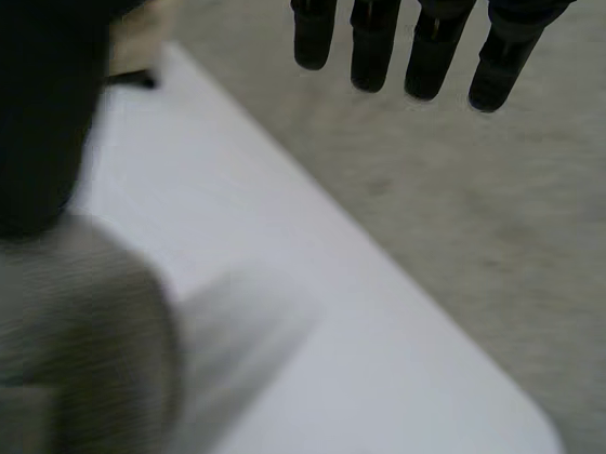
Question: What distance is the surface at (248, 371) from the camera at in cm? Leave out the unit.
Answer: 32.1

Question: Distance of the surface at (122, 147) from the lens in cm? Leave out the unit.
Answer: 42.2

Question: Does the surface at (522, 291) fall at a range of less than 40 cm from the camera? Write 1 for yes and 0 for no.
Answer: 0

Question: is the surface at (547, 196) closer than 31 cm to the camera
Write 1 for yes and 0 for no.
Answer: 0

